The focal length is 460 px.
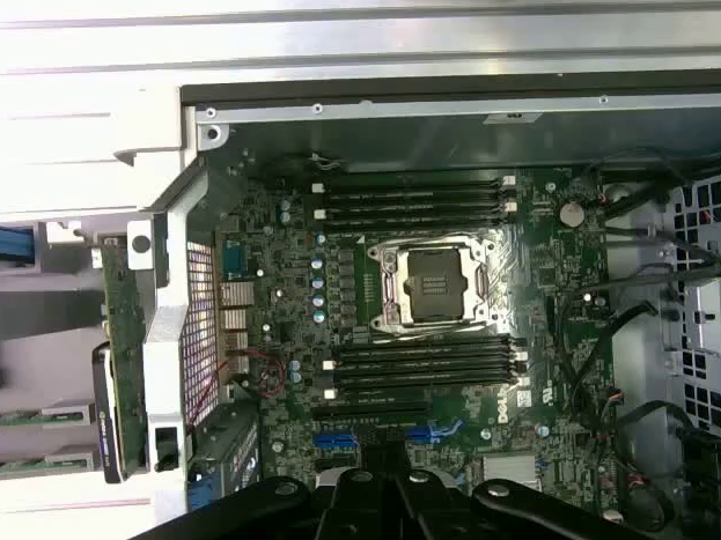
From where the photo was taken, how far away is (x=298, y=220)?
360 mm

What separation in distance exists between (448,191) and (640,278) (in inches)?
5.96

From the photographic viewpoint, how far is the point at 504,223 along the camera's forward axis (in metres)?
0.365

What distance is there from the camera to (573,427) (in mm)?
362

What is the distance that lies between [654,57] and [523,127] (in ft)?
0.702

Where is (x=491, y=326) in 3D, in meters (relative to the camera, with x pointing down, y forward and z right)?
(0.045, 0.362, 0.104)

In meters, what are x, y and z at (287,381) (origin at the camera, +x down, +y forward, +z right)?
(0.087, 0.357, -0.057)

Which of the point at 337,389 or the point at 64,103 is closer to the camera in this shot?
the point at 337,389

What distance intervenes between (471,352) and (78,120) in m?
0.376

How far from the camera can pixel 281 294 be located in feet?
1.145

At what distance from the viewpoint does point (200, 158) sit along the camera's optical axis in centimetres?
22.0

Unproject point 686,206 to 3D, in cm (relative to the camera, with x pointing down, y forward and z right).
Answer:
(-5.2, 36.7, 26.5)

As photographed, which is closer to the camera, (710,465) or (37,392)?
(710,465)

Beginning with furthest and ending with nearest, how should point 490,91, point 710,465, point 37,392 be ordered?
point 37,392, point 710,465, point 490,91

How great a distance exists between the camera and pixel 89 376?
0.361m

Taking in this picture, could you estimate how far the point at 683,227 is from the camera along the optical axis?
372 millimetres

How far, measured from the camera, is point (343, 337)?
359mm

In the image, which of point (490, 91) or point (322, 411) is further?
point (322, 411)

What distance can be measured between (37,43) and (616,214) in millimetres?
506

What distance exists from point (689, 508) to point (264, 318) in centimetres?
36.5

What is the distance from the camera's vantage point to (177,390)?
206 mm

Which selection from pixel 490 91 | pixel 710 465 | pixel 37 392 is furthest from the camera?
pixel 37 392

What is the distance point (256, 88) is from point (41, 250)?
231 millimetres
